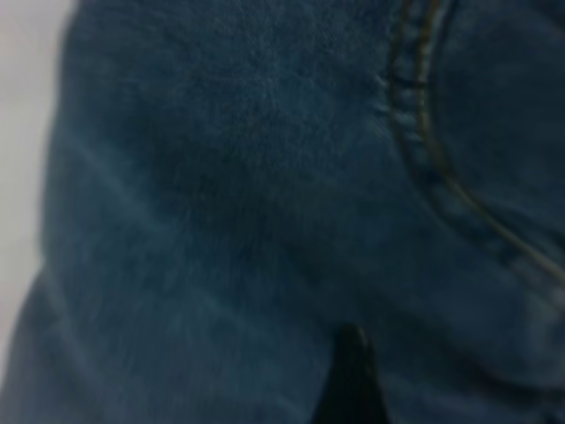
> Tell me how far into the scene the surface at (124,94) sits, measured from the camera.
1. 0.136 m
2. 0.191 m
2
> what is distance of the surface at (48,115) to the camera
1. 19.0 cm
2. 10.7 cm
1
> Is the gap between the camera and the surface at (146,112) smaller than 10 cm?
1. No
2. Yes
1
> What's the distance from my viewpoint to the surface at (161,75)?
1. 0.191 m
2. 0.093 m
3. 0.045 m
1
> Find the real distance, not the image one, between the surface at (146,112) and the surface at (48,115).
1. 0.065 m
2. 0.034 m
2
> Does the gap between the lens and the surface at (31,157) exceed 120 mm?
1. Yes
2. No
1
